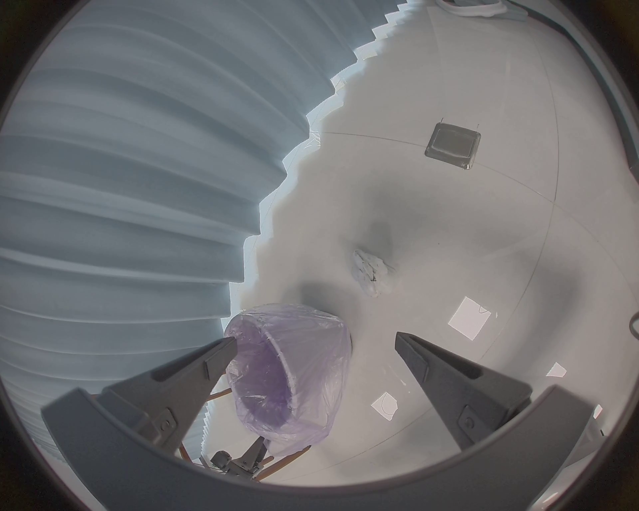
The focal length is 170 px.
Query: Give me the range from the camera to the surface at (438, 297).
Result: The z-distance from the camera to the surface at (438, 297) is 311 millimetres.
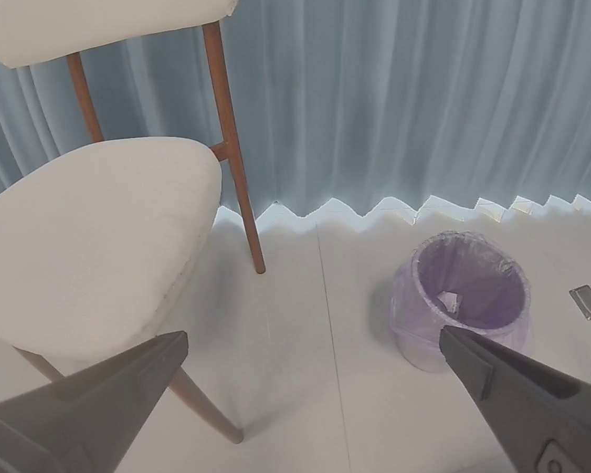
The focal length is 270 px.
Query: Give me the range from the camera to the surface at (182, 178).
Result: The z-distance from the camera to the surface at (182, 178) is 307 millimetres.
